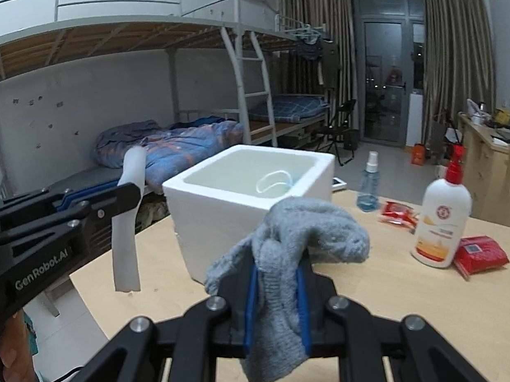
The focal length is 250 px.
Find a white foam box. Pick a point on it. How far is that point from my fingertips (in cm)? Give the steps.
Where the fingertips would meet: at (278, 259), depth ≈ 12.9 cm
White foam box: at (217, 207), depth ≈ 25.7 cm
Ahead = object depth - fingertip depth = 25.7 - 12.9 = 12.8 cm
Right of the fingertips ≈ -6.2 cm
Down from the fingertips ≈ -1.8 cm
Distance = √(ahead² + right² + down²) = √(12.8² + (-6.2)² + (-1.8)²) = 14.3 cm
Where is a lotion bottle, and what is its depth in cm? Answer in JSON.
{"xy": [448, 200], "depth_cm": 30.1}
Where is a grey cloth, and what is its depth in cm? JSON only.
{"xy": [296, 224], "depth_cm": 11.7}
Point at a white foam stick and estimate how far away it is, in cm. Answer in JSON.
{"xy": [123, 233], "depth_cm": 14.7}
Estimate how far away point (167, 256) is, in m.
0.408
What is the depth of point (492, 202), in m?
1.203
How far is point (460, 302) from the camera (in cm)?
27.0
